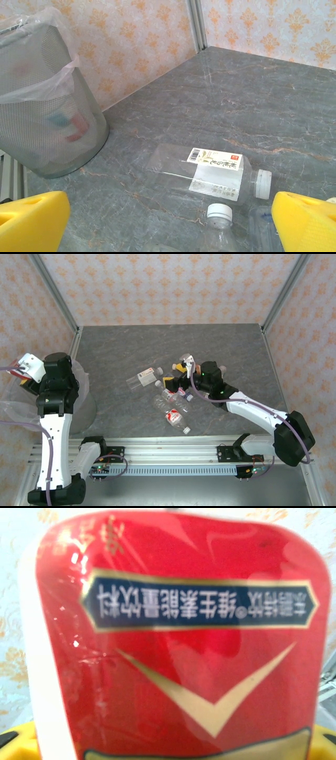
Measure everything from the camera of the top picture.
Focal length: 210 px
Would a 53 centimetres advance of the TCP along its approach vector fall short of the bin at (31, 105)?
no
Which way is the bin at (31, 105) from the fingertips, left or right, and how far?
Something like 23.8 centimetres left.
